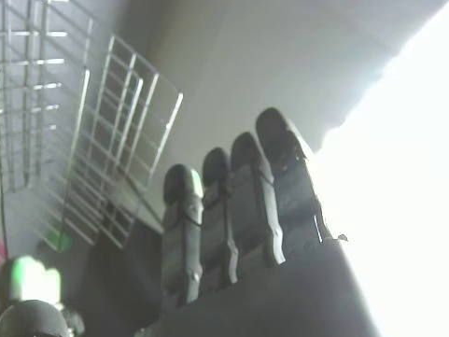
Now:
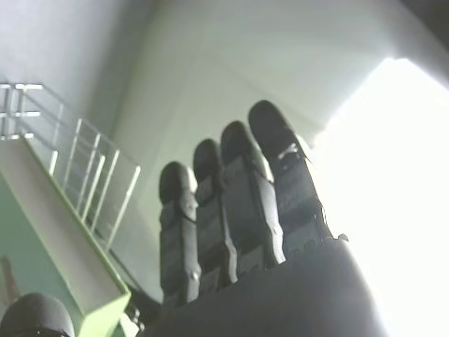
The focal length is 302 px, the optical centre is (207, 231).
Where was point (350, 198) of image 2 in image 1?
[418, 141]
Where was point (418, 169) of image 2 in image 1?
out of view
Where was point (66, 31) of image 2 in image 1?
out of view
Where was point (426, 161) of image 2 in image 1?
out of view
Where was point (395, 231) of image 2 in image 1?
out of view
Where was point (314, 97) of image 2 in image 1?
[390, 13]
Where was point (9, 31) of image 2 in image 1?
out of view
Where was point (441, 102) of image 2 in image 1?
out of view
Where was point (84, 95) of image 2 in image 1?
[114, 12]
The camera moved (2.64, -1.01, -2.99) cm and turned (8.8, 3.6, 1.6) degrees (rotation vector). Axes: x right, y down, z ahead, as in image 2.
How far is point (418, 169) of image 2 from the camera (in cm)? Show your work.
In image 1: out of view, so can't triangulate
Depth: about 34.7 cm
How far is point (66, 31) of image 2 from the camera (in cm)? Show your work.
In image 1: out of view, so can't triangulate
Depth: about 29.4 cm
